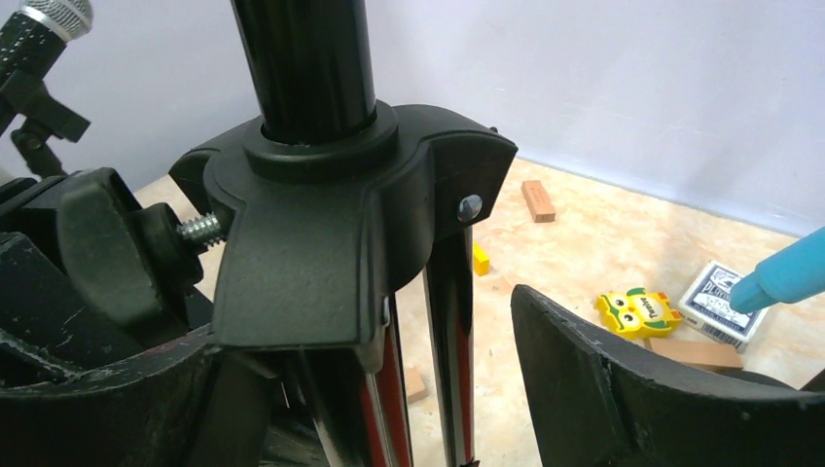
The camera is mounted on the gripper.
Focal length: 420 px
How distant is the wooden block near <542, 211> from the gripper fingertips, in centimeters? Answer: 43.3 cm
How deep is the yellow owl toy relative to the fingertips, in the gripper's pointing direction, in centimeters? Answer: 12.4 cm
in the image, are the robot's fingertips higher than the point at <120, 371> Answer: yes
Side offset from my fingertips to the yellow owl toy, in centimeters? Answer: 22.8 cm to the right
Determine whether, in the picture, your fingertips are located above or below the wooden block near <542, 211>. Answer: below
